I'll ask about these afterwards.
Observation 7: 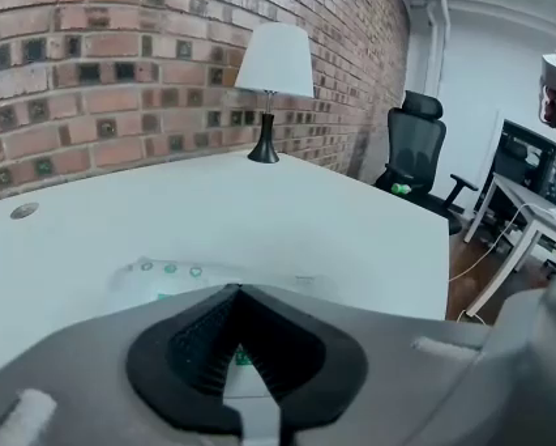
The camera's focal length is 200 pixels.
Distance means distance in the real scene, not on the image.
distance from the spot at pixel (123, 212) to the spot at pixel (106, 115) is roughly 23.7 cm
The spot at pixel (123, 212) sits 25.1 cm from the camera.
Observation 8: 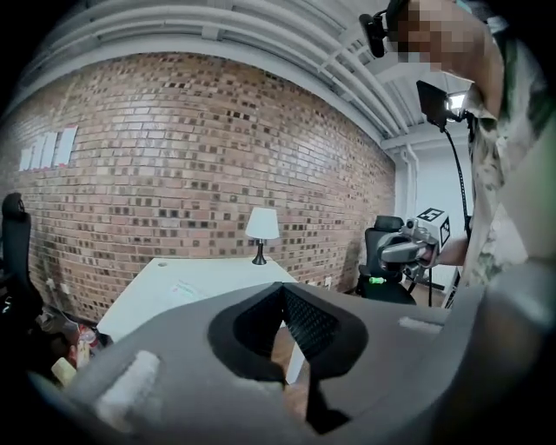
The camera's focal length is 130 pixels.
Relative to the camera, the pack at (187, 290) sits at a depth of 44.4 cm.
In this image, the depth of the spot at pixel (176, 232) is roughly 68.9 cm.
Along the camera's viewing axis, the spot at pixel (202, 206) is 74.6 cm out.
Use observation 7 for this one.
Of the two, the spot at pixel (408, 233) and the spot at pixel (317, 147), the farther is the spot at pixel (317, 147).
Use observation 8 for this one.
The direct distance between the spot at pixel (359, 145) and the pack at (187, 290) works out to 212.9 cm.
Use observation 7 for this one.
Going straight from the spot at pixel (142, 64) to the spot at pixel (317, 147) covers 88.4 cm.
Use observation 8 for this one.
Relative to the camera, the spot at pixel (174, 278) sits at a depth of 49.9 cm.
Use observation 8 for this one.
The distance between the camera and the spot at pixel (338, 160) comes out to 123.9 cm.
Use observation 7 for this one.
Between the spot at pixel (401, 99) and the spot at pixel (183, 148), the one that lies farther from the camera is the spot at pixel (401, 99).
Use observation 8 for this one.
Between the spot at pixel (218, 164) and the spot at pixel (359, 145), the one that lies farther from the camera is the spot at pixel (359, 145).
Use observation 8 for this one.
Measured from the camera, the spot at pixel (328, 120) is 113.3 cm away.
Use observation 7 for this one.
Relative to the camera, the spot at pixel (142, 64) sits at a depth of 27.1 cm.
